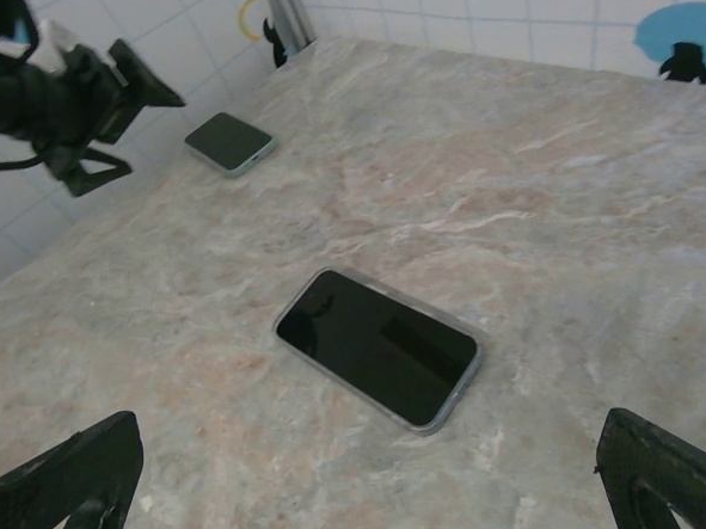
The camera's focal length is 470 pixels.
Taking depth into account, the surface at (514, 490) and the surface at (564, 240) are 18.0cm apart.
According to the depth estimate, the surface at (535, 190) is 38.1cm from the camera.
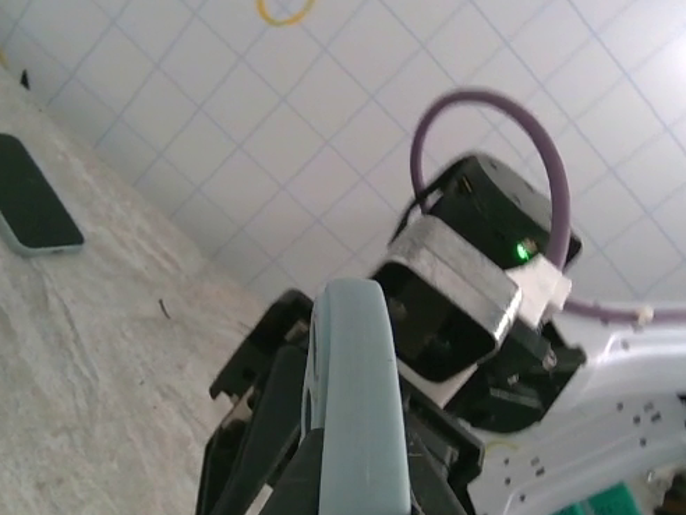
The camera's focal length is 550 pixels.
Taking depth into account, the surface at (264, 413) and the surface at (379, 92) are 57.1cm apart.
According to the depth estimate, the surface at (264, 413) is 17.2cm from the camera.
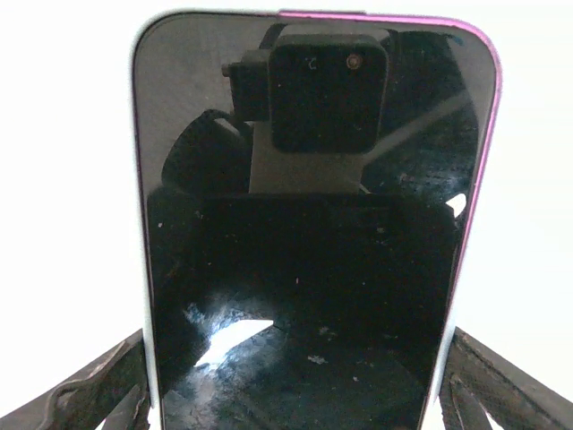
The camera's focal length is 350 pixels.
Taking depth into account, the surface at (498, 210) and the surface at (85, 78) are 14.6cm apart.
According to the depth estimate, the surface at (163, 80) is 6.6cm from the camera.
